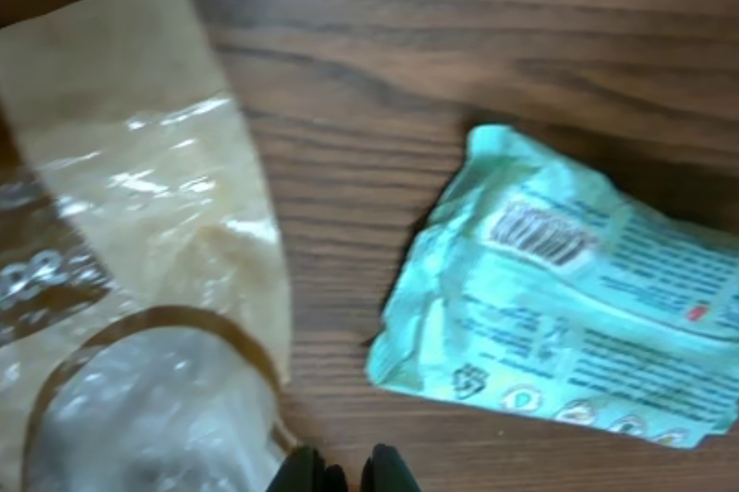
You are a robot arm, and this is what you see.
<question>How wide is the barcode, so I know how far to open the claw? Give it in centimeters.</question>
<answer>Around 1.2 centimeters.</answer>
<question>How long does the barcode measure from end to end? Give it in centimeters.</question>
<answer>Around 2.5 centimeters.</answer>
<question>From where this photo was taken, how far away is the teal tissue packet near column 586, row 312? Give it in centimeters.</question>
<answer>Around 16.5 centimeters.</answer>
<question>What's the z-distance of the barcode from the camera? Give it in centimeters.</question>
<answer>Around 15.7 centimeters.</answer>
